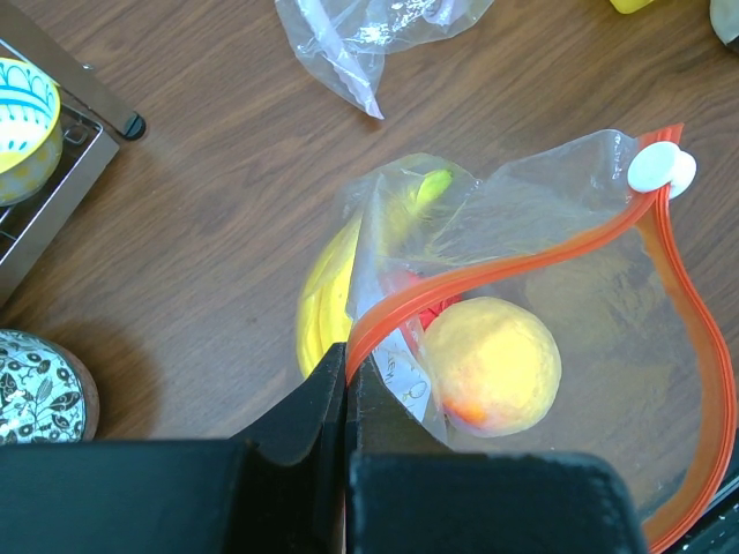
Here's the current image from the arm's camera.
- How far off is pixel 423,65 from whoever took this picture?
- 0.366 meters
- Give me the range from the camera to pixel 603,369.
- 0.334 meters
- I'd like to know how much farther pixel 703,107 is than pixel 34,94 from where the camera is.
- 0.049 meters
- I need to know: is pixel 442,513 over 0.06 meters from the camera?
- no
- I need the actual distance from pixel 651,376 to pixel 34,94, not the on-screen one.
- 0.489 meters
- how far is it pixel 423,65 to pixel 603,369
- 0.278 meters
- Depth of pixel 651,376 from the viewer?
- 0.333 meters
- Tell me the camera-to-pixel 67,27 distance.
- 0.373 meters
